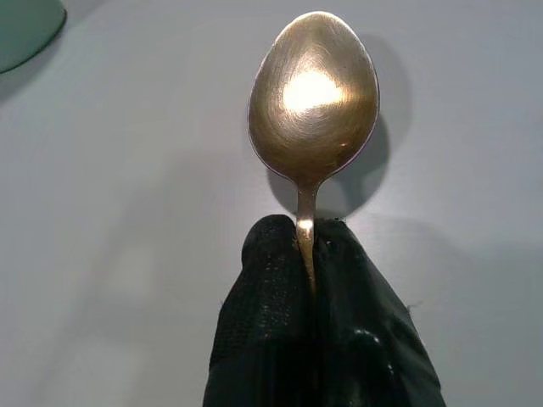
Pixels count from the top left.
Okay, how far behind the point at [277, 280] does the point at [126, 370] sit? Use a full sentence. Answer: How much farther the point at [126, 370] is than the point at [277, 280] from the camera: 5 cm.
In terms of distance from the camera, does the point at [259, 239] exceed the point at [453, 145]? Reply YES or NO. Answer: NO.
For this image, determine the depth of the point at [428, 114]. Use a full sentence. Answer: The distance between the camera and the point at [428, 114] comes out to 12 cm.
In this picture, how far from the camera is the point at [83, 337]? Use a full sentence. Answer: The point at [83, 337] appears at a camera distance of 13 cm.
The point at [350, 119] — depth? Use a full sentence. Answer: In this image, the depth of the point at [350, 119] is roughly 10 cm.
